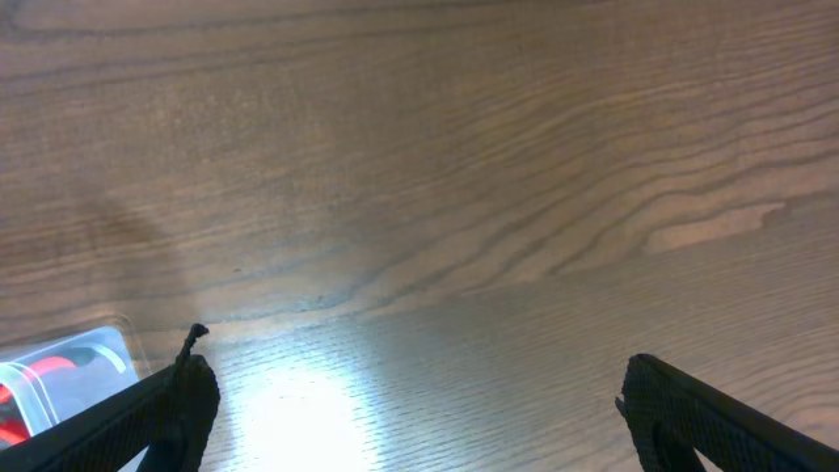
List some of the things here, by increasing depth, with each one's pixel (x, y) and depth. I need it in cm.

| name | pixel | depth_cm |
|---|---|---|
| red plastic object | [46, 365] | 29.6 |
| clear plastic container | [42, 384] | 29.7 |

